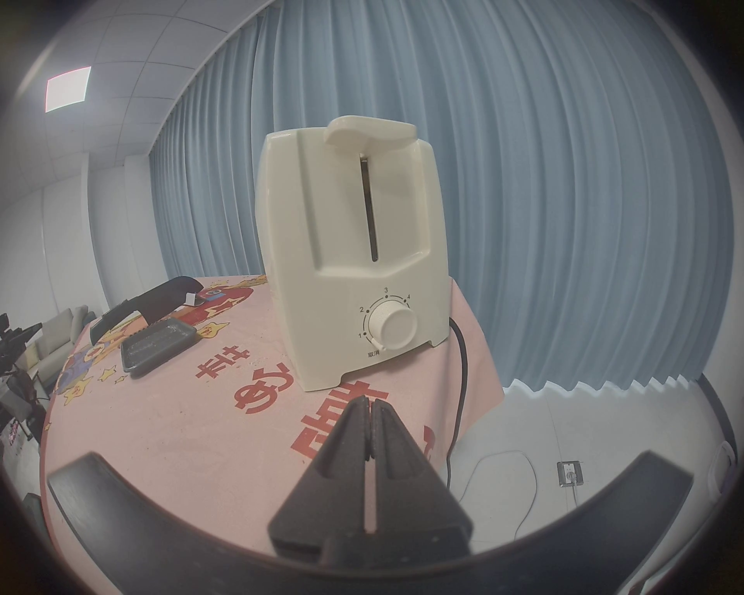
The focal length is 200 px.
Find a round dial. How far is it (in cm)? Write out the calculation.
Position in the image: (385, 322)
Edge pixels: (378, 347), (404, 303)
Size in pixels = √((404 − 378)² + (347 − 303)²) = 51 px
Real size ≈ 3.1 cm
Depth = focal length × real size ÷ size in pixels = 200 × 3.1 ÷ 51 = 12.2 cm
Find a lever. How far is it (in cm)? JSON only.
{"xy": [370, 133], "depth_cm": 9.4}
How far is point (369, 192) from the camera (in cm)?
11.1
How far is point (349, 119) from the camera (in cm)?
8.8
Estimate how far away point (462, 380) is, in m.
0.214
